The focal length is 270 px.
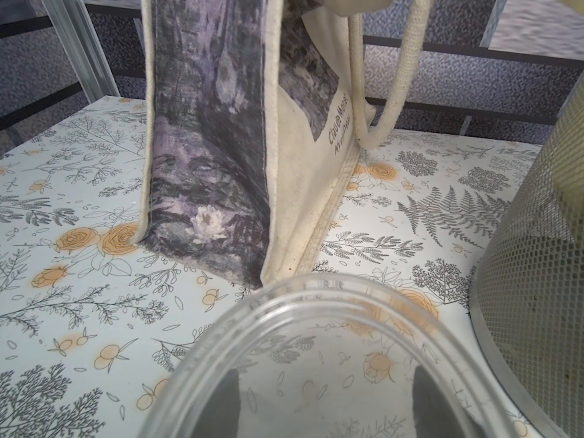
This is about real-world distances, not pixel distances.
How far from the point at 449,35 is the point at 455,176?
0.210m

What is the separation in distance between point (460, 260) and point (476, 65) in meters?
0.338

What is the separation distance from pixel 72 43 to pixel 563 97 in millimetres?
799

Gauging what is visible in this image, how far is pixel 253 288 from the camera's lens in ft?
0.725

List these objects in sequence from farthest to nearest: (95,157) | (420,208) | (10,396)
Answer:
(95,157) → (420,208) → (10,396)

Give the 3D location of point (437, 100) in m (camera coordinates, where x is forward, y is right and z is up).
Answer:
(0.444, 0.253, 0.192)

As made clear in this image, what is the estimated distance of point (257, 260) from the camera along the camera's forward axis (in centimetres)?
23.0

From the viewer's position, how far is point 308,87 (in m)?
0.264

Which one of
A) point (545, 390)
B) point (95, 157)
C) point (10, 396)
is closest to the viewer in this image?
point (545, 390)

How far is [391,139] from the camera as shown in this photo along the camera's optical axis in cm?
40.8

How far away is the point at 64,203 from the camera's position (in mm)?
301

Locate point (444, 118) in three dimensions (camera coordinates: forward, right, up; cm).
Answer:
(45.8, 27.5, 16.9)

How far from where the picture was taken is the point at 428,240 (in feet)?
0.853

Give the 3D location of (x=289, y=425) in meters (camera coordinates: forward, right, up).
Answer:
(0.154, 0.000, -0.111)

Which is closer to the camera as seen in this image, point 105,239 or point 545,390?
point 545,390

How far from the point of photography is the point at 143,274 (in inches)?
9.31

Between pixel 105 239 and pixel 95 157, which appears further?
pixel 95 157

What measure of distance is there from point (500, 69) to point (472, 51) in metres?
0.056

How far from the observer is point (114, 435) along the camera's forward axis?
160mm

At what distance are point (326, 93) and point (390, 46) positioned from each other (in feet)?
0.690

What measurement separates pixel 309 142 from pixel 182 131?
10.3 centimetres

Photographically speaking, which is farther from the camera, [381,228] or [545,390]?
[381,228]

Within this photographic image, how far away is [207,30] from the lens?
0.196m
